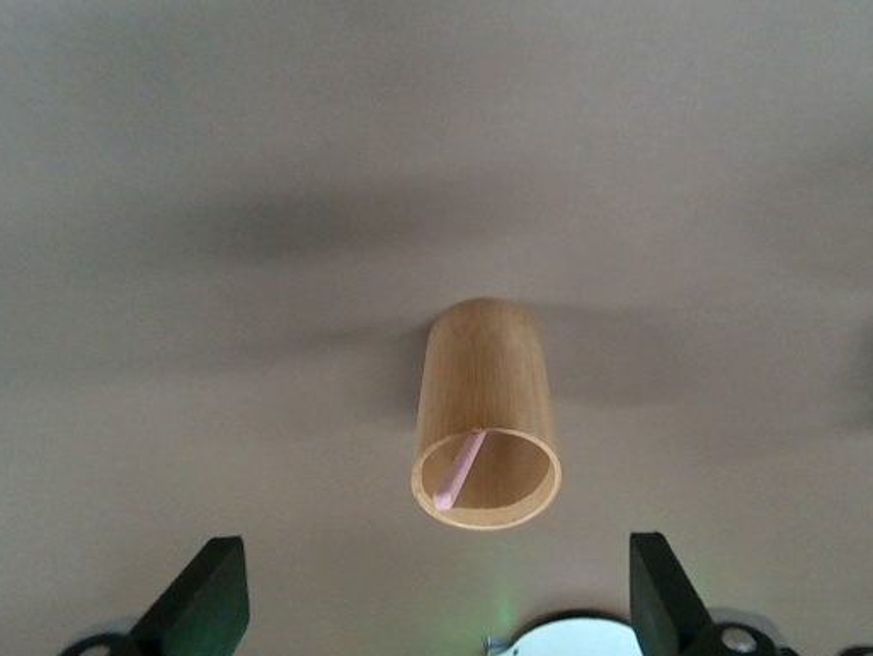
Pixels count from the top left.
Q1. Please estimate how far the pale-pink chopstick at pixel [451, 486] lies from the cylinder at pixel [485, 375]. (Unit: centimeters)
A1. ~7.0 centimeters

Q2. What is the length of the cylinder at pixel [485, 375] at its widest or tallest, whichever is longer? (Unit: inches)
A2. ~5.8 inches

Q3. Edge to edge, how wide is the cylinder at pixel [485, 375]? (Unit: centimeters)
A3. ~7.6 centimeters

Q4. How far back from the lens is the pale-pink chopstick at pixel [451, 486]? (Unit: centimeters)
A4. ~38.8 centimeters

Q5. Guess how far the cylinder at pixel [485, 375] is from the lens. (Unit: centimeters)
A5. ~37.9 centimeters

